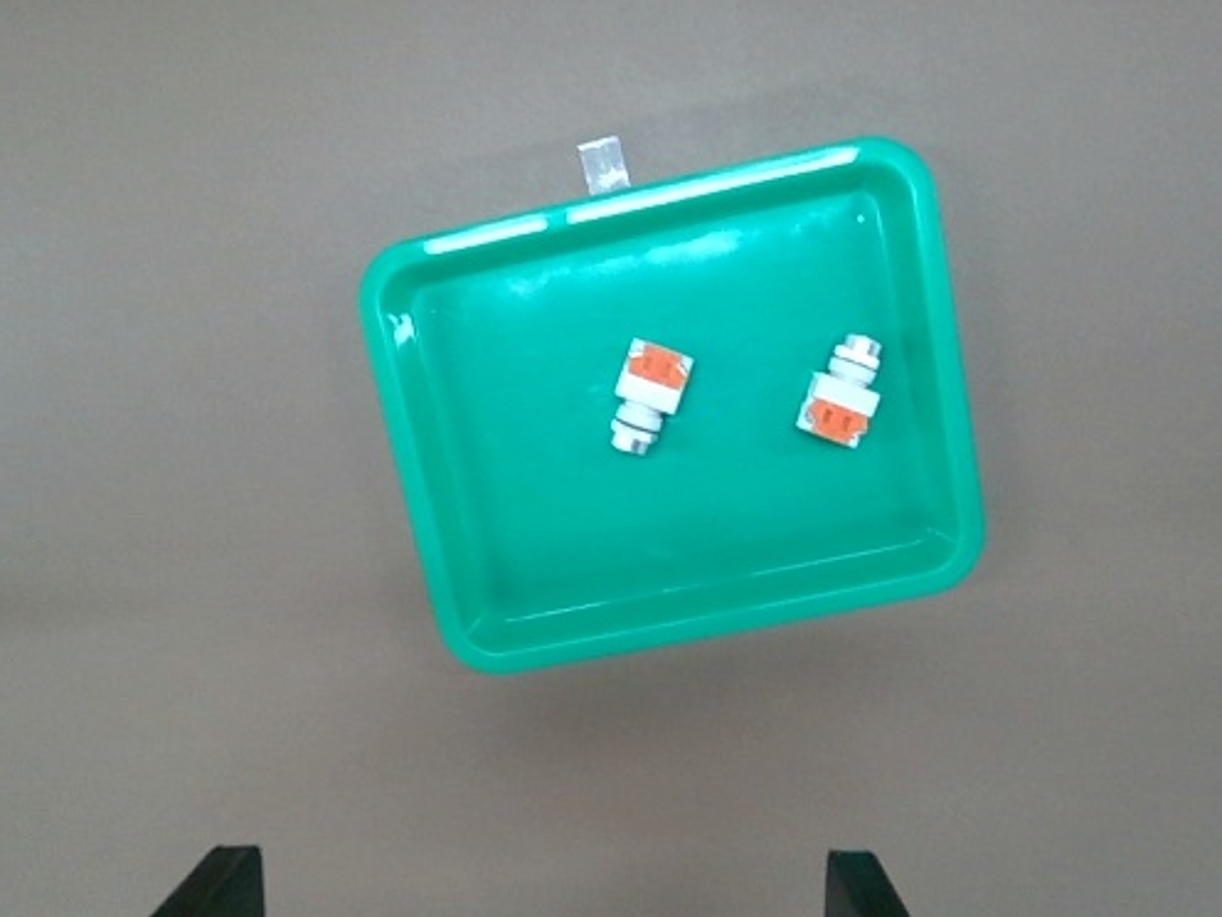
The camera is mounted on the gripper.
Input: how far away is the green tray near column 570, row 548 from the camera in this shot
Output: roughly 60.3 cm
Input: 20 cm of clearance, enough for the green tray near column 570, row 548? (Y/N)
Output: N
